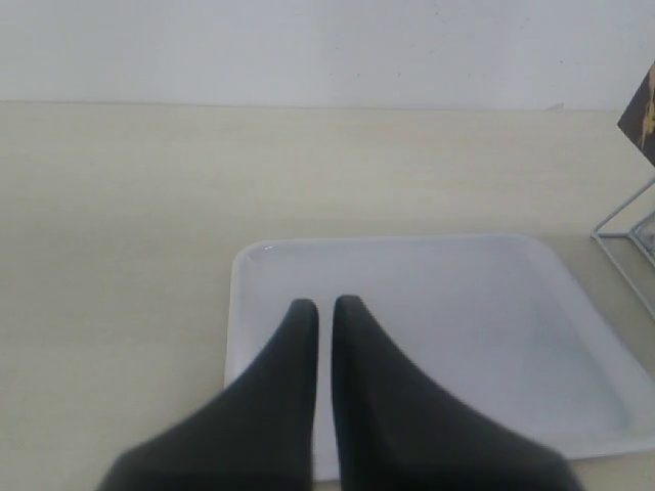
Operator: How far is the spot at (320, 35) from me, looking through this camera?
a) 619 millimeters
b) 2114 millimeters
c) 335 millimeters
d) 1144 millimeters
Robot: a) 619 millimeters
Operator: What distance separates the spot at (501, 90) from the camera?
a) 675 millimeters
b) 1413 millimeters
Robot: a) 675 millimeters
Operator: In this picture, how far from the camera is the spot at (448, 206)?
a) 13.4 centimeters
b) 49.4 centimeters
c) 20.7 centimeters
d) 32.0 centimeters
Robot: b) 49.4 centimeters
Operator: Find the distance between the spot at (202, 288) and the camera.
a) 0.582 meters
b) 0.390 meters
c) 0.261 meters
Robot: b) 0.390 meters
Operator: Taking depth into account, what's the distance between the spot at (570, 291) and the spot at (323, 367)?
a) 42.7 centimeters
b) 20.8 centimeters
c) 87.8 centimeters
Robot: b) 20.8 centimeters
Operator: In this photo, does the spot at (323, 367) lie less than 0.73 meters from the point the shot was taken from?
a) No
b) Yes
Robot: b) Yes
